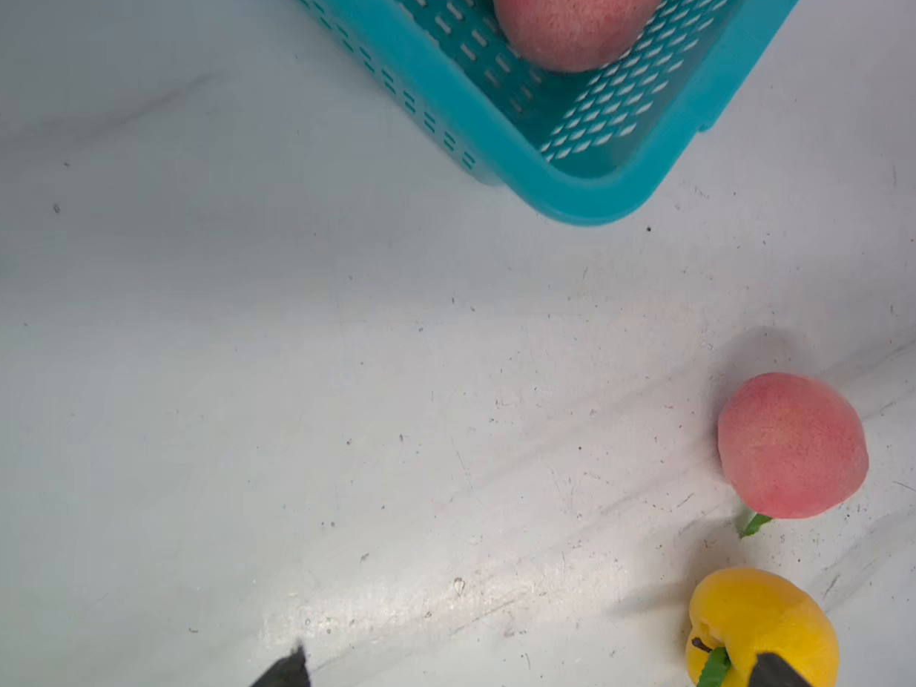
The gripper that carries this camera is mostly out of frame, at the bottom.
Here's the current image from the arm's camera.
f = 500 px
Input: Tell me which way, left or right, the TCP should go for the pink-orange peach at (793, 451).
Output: right
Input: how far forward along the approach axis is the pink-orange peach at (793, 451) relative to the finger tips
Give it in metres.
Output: 0.152m
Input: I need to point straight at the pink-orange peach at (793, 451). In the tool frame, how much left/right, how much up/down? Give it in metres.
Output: 0.139m right / 0.051m down
